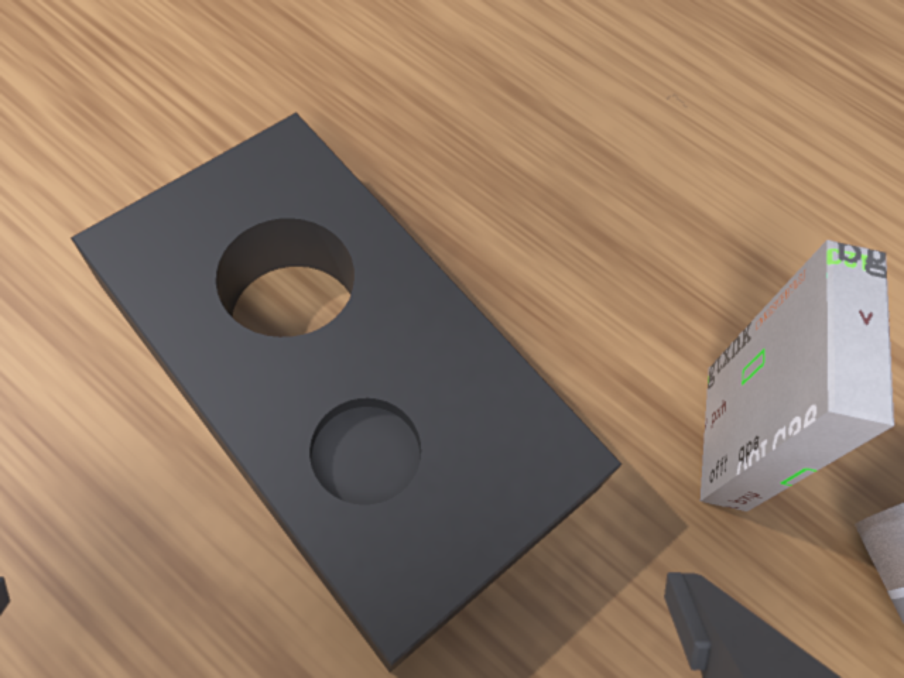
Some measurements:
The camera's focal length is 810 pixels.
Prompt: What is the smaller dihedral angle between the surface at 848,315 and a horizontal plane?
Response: Approximately 0°.

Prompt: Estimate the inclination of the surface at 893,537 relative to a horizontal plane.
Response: Approximately 82°.

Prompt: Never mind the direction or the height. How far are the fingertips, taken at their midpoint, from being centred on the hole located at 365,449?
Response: Approximately 1.3 inches.

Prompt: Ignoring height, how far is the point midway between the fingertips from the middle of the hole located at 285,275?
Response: Approximately 3.0 inches.

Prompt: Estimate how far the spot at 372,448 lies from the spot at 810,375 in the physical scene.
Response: Approximately 3.5 inches.

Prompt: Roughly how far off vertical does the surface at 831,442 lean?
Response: Approximately 0°.

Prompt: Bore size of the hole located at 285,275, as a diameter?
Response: Approximately 1.2 inches.

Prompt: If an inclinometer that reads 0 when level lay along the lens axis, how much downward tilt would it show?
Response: Approximately 64°.

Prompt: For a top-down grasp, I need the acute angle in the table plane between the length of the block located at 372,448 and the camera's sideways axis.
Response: Approximately 50°.

